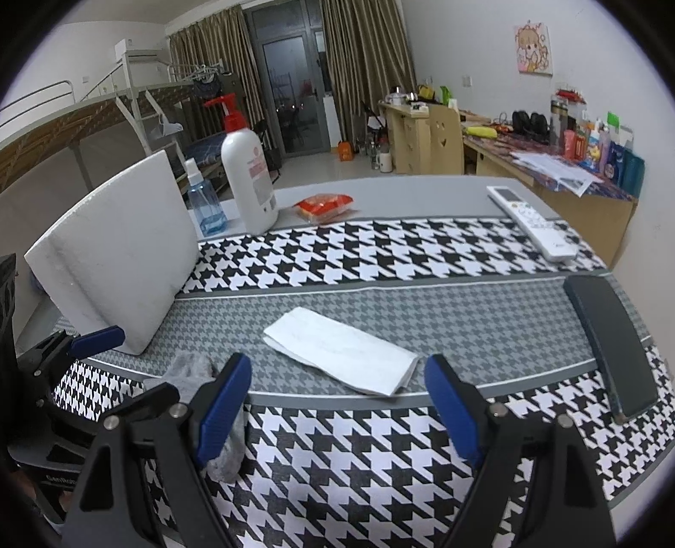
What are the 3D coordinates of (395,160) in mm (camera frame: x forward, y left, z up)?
(2347, -567, 1115)

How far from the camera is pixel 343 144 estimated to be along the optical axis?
9.655 feet

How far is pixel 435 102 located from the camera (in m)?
2.043

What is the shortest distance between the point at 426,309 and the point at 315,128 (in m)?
3.779

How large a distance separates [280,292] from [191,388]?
12.5 centimetres

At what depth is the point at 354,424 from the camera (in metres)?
0.142

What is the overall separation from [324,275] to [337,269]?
0.049 ft

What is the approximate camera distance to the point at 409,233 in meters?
0.295

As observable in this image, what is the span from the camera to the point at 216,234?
37.2cm

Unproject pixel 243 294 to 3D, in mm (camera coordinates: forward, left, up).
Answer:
(254, 96, -20)

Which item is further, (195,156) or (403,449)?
(195,156)

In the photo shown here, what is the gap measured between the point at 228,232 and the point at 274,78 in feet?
12.142

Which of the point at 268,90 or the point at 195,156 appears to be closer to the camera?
the point at 195,156

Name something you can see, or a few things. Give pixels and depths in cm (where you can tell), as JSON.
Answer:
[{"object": "pump bottle", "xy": [249, 176], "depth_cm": 29.2}, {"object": "grey sock", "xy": [228, 450]}]

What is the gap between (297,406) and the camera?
157 millimetres

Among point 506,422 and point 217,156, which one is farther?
point 217,156

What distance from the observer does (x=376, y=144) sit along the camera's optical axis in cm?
256.1

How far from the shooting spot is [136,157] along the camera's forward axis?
213.7 cm
